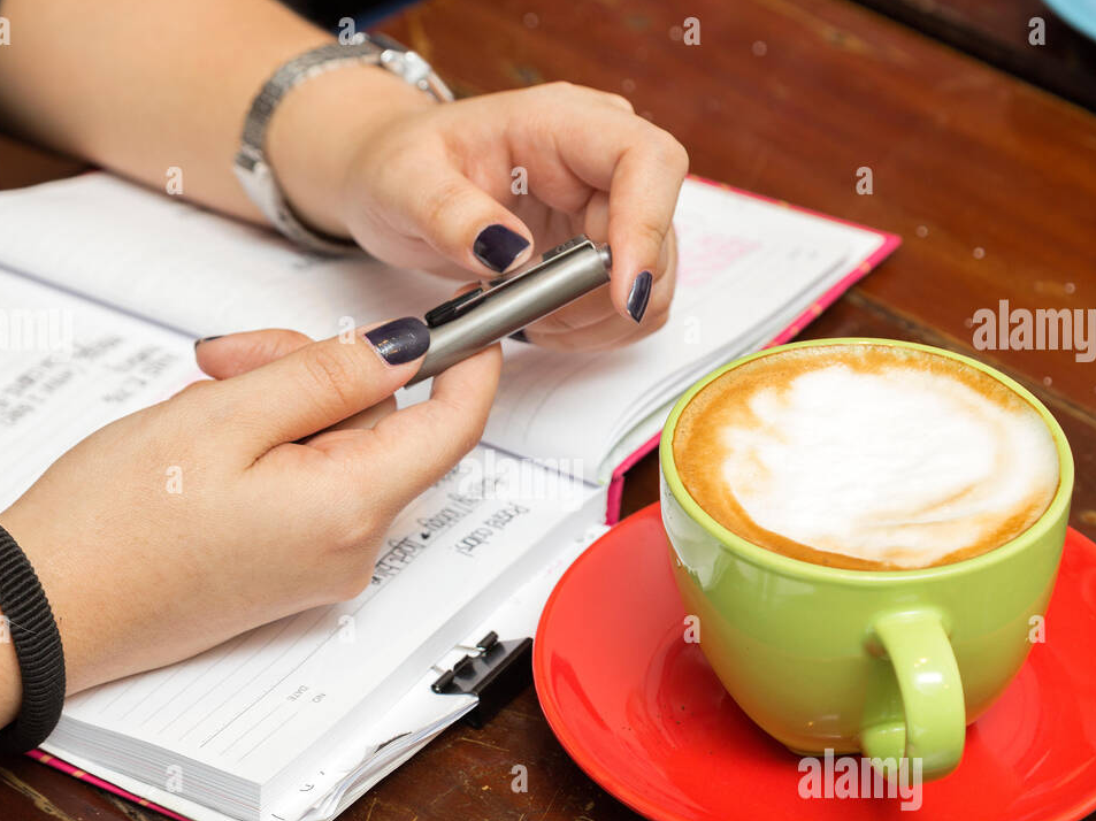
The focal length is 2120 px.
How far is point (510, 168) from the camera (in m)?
0.670
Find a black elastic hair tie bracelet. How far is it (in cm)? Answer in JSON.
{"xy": [17, 616], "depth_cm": 54.1}
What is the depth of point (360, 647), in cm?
56.8
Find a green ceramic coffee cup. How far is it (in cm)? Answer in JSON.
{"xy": [863, 618], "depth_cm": 48.1}
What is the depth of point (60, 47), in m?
0.782
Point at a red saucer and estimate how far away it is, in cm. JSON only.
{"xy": [758, 780], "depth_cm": 52.2}
